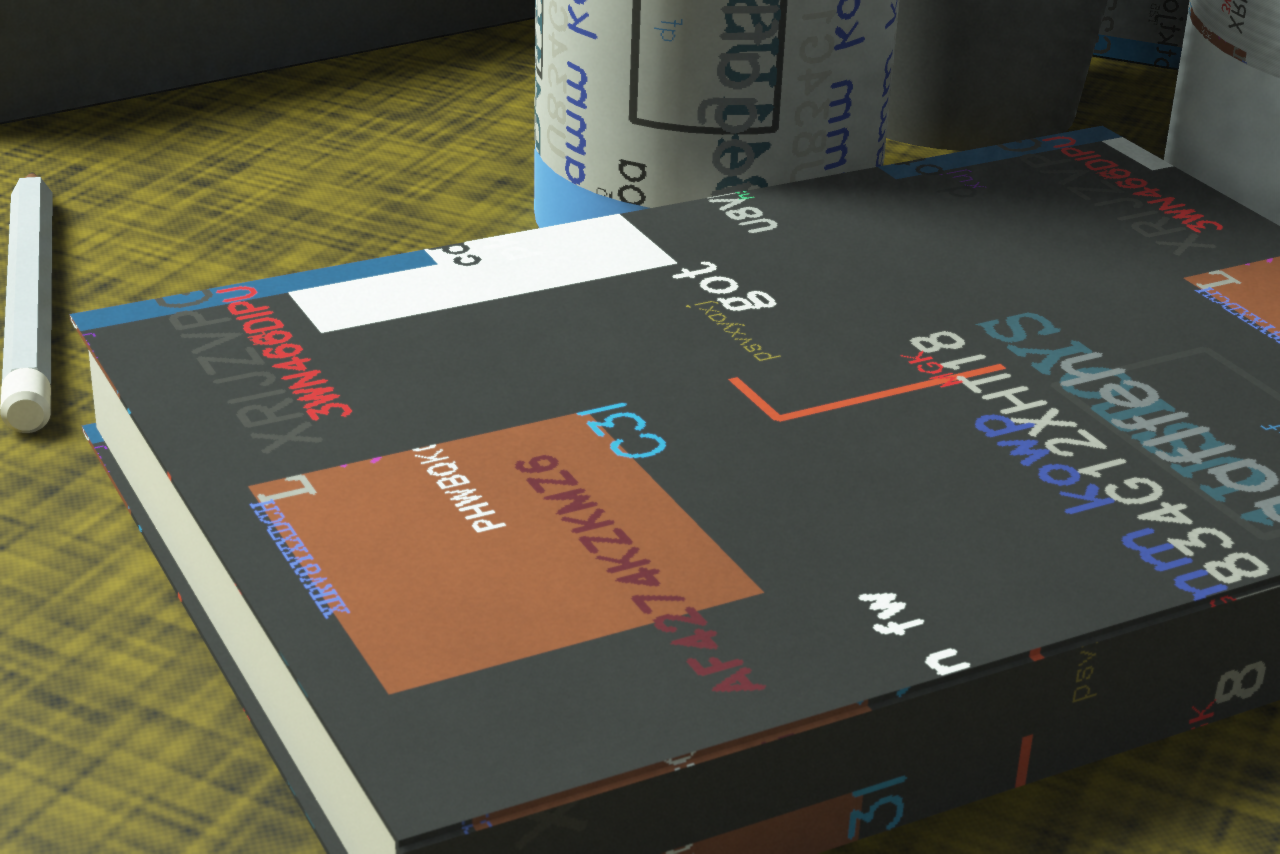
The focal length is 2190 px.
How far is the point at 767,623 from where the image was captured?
0.892 feet

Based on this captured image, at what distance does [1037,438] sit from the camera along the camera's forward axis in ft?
1.03

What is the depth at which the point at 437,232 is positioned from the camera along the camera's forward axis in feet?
1.37

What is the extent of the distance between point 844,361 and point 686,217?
0.06m

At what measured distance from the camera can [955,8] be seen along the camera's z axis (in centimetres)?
44.2

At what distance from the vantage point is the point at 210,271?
0.40 metres

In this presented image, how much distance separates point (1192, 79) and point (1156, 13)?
93 mm

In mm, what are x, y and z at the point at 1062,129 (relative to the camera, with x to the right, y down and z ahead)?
(91, -64, 471)

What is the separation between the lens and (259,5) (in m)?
0.48

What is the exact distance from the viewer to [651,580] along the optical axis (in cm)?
27.9

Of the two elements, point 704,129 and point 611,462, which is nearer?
point 611,462

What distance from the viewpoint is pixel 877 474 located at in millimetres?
304

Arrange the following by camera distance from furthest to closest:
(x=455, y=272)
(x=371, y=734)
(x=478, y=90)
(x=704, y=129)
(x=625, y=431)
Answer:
(x=478, y=90)
(x=704, y=129)
(x=455, y=272)
(x=625, y=431)
(x=371, y=734)

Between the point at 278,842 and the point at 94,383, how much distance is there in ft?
0.34

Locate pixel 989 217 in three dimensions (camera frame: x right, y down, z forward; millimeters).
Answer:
(61, -37, 381)

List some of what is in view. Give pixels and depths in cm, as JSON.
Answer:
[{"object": "pencil", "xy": [28, 309], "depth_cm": 36.9}]

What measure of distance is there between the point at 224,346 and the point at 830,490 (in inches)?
3.79
